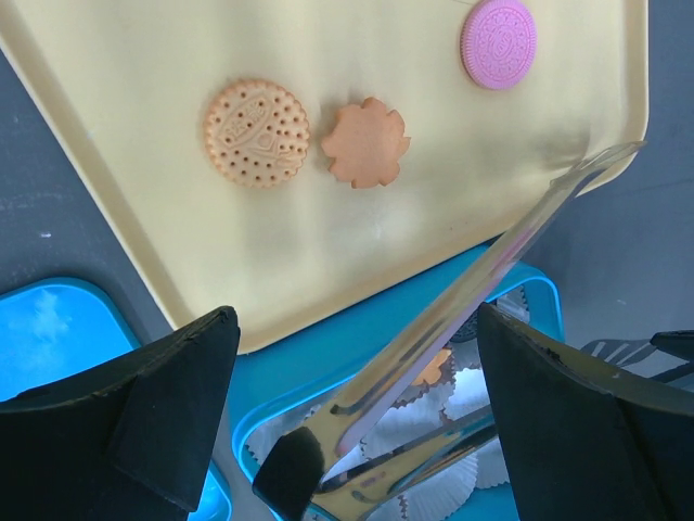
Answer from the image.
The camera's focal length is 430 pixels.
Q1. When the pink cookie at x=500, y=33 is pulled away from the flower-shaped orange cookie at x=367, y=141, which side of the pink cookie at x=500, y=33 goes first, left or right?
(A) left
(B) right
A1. B

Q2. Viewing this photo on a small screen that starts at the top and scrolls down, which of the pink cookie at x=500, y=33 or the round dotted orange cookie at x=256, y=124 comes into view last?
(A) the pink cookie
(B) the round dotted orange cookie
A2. B

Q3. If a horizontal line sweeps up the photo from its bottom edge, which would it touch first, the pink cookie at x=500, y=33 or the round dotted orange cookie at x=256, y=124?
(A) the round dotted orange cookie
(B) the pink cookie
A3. A

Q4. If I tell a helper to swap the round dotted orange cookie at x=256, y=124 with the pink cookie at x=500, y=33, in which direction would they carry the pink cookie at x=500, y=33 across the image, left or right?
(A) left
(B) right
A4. A

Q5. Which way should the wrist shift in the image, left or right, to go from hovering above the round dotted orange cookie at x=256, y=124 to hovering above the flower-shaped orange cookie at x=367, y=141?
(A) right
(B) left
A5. A

